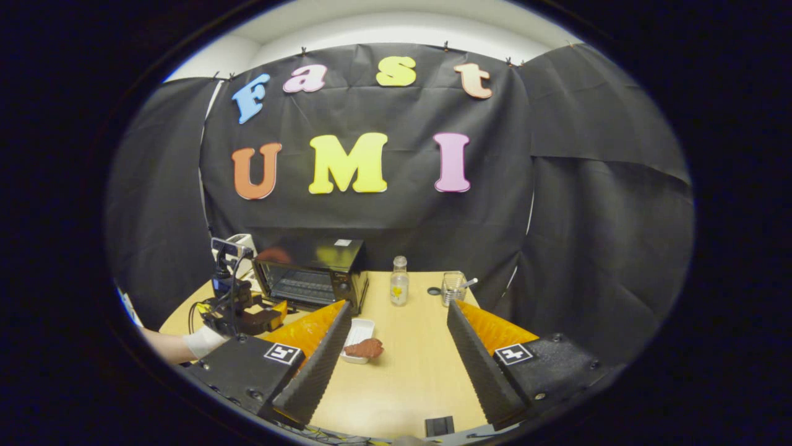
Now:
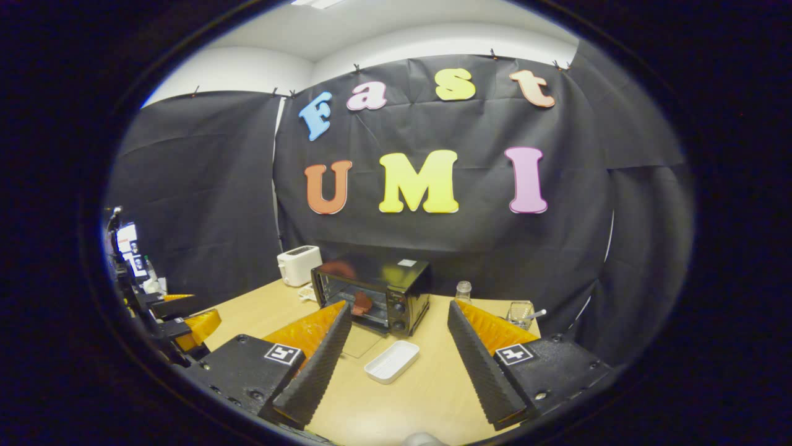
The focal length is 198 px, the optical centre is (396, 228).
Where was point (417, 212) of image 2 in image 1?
[347, 192]
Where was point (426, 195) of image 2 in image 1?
[355, 175]
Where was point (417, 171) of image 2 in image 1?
[347, 152]
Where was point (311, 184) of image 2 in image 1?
[239, 168]
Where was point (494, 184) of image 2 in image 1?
[421, 166]
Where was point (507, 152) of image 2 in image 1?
[436, 137]
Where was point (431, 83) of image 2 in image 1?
[373, 69]
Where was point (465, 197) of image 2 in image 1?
[393, 177]
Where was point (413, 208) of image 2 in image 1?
[343, 188]
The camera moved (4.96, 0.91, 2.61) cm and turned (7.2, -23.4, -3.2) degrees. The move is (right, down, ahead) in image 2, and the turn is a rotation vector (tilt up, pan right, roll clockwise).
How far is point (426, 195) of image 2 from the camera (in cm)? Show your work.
Match in image 1: (355, 175)
Lens distortion: too large to triangulate
Depth ≈ 82.8 cm
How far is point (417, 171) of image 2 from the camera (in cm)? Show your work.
Match in image 1: (347, 152)
Lens distortion: too large to triangulate
Depth ≈ 82.4 cm
